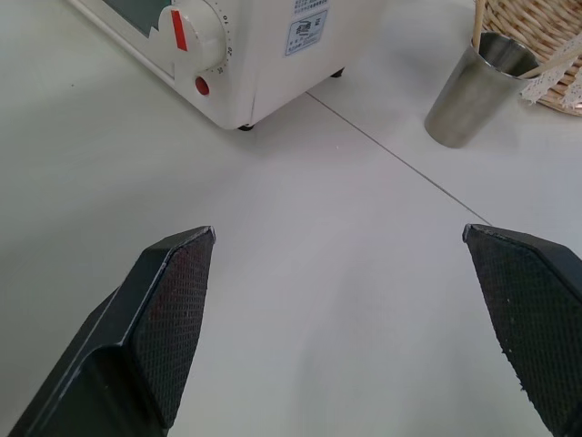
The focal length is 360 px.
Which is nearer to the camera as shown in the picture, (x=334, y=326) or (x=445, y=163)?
(x=334, y=326)

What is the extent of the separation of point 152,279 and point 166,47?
20.8 cm

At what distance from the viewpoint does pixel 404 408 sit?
194 mm

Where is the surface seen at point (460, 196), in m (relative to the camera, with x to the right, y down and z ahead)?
(0.152, -0.019, 0.312)

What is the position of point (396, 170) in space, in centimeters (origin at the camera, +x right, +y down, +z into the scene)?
(9.5, -4.1, 31.1)

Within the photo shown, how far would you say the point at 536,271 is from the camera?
0.072m

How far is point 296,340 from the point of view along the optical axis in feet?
0.675

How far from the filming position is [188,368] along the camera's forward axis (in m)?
0.079

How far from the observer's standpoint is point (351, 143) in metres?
0.314

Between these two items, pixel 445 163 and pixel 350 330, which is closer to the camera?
pixel 350 330

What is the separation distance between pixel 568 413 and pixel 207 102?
226 mm

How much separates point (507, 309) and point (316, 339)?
14.0cm

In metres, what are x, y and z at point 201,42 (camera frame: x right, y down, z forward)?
(-0.047, -0.098, 0.198)

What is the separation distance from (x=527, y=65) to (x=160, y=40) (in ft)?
0.935

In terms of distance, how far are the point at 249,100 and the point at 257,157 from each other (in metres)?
0.052

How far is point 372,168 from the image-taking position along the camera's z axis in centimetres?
30.4

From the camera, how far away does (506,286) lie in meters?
0.083

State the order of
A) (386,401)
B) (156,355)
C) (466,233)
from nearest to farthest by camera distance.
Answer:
(156,355) → (466,233) → (386,401)

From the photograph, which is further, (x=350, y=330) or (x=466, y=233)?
(x=350, y=330)

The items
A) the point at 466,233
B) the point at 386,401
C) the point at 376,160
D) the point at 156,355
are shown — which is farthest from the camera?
the point at 376,160

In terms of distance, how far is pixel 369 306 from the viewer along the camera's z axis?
0.224 meters

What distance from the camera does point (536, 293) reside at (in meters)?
0.071
